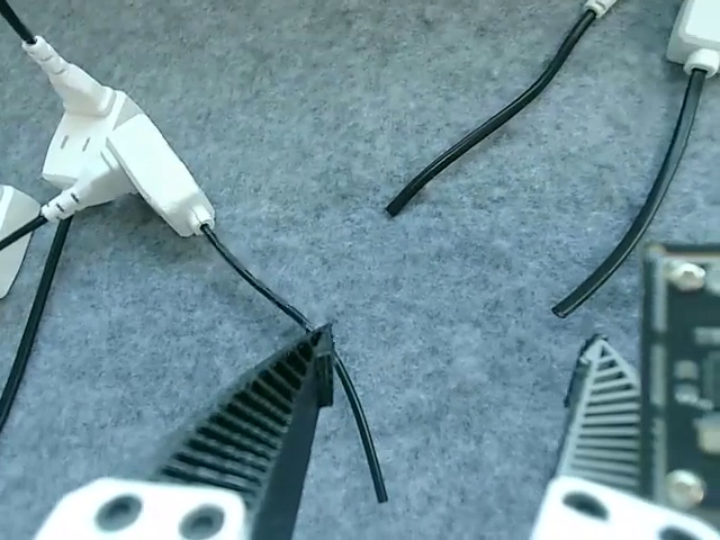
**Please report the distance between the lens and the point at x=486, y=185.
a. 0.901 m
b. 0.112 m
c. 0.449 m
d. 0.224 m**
d. 0.224 m

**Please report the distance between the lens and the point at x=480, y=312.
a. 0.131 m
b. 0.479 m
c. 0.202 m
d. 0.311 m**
c. 0.202 m

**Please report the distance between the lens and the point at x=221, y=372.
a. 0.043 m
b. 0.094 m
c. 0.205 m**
c. 0.205 m

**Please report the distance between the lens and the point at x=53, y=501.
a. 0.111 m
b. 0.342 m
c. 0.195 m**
c. 0.195 m

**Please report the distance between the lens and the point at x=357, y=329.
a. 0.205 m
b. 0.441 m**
a. 0.205 m

